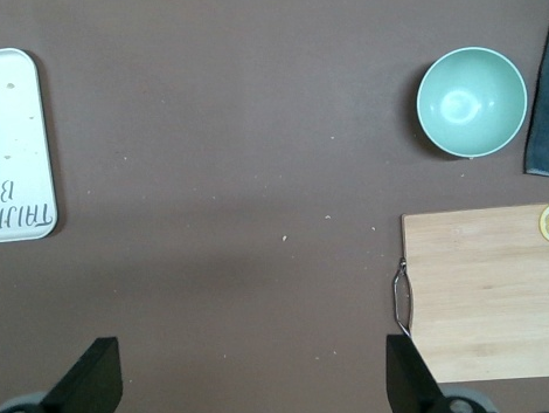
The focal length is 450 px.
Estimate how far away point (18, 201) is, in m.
0.639
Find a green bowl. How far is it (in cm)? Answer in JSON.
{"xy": [472, 97], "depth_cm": 59.0}
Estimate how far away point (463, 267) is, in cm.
60.7
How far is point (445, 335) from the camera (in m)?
0.616
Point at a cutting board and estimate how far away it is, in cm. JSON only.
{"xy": [500, 294], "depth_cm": 60.8}
